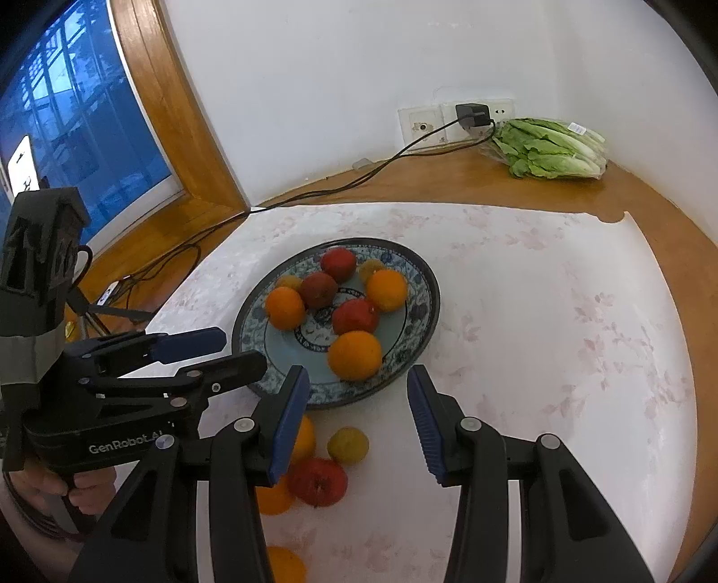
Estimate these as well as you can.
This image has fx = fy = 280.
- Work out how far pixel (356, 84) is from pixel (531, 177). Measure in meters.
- 0.338 meters.
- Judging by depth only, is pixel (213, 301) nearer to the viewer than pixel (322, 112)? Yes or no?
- Yes.
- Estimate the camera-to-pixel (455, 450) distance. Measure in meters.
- 0.068 meters.
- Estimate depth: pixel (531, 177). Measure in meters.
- 0.332 meters.
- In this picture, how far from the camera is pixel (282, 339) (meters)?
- 0.226 meters.
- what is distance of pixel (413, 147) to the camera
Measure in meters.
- 0.475 meters.
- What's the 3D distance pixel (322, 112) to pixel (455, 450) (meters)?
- 0.521 meters.
